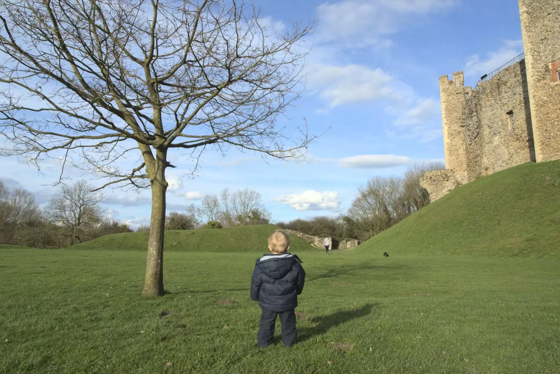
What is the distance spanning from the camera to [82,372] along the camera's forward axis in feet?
12.3

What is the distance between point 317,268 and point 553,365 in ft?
45.4

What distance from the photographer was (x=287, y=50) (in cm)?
793

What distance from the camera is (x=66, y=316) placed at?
19.6ft

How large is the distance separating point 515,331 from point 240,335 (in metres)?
4.07

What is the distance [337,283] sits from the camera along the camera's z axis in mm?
12227

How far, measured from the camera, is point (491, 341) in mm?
4617

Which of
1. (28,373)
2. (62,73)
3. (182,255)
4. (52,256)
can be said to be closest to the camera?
(28,373)

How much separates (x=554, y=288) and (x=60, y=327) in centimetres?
1275

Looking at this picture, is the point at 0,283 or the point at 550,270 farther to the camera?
the point at 550,270

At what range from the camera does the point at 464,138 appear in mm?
40219

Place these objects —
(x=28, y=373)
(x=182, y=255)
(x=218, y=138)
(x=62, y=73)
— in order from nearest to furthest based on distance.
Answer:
(x=28, y=373) → (x=62, y=73) → (x=218, y=138) → (x=182, y=255)

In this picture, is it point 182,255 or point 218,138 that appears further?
point 182,255

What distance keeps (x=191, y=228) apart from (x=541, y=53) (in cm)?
6081

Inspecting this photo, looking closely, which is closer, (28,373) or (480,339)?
(28,373)

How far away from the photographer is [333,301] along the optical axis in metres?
8.13

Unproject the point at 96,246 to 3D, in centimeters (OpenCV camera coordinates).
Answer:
(-2213, 712, 4131)

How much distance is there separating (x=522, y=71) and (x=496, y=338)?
111 feet

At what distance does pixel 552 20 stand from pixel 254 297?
32550 mm

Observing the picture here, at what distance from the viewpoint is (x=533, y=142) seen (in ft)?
96.8

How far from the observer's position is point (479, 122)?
36.8m

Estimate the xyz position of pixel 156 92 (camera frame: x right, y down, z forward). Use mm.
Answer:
(-2956, -2252, 8195)

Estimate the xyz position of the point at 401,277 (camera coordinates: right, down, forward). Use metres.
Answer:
(5.01, 3.74, 14.14)
